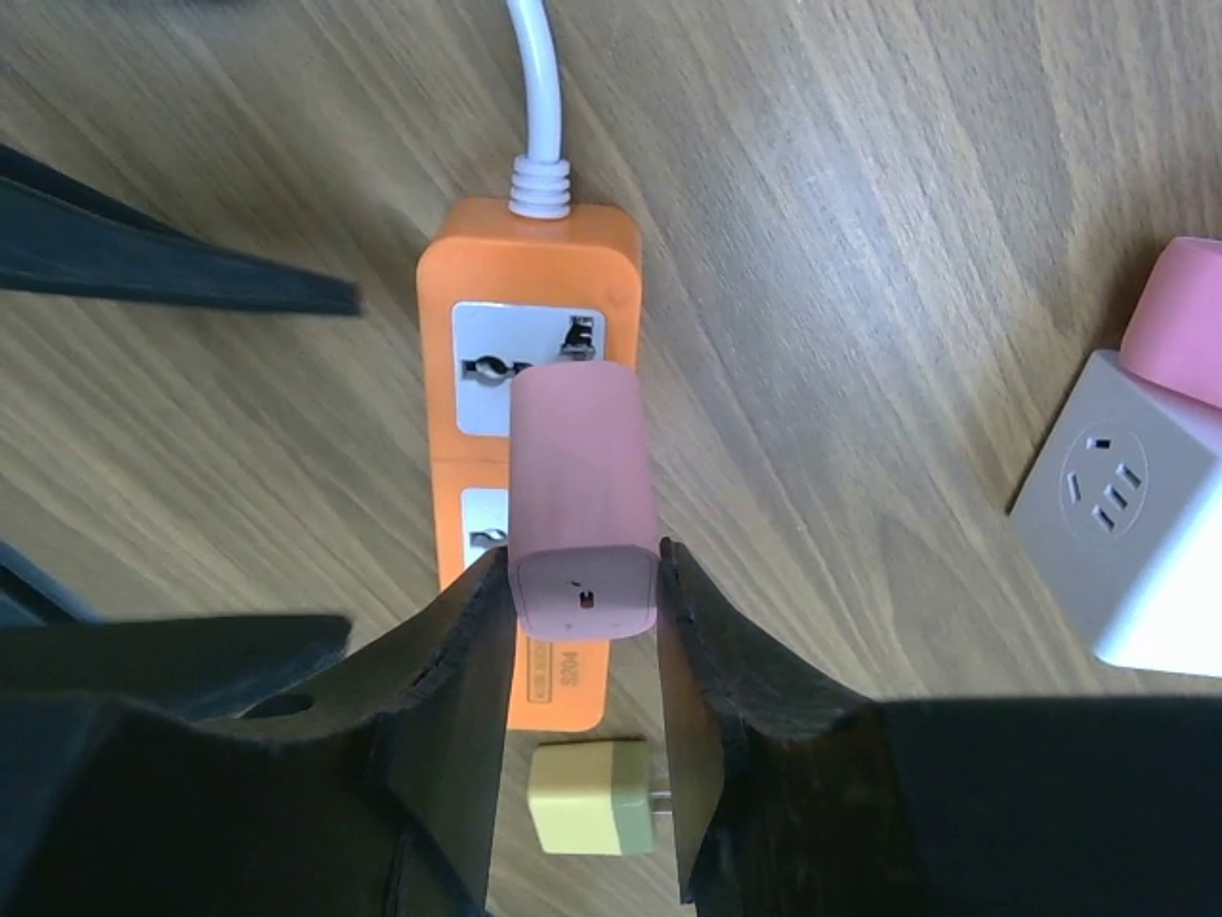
Measure the width of the pink plug seen at [583, 497] from the image.
Answer:
1.0 inches
What is the longest dimension of the pink plug seen at [583, 497]?
Answer:
2.2 inches
Find the depth of the white cube socket seen at [1127, 497].
Answer:
7.0 inches
Camera-to-pink plug seen at [583, 497] range?
Answer:
5.4 inches
